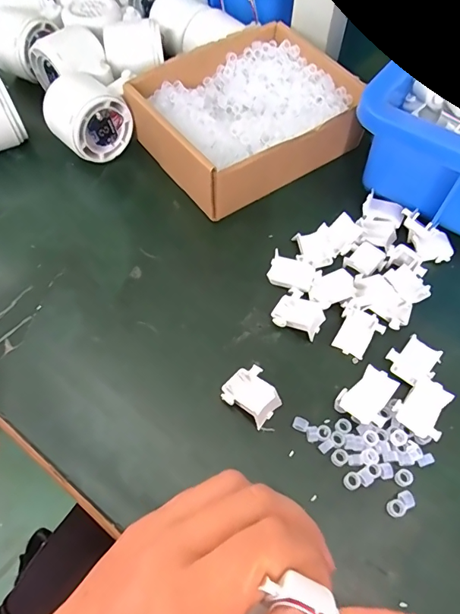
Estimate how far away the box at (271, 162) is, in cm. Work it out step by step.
Opposite edges: (160, 167), (346, 70)
Real size ≈ 18.2 cm
Size in pixels = √((346 - 160)² + (167 - 70)²) = 210 px
Focal length ≈ 430 px
Depth = focal length · real size / size in pixels = 430 · 18.2 / 210 = 37.3 cm
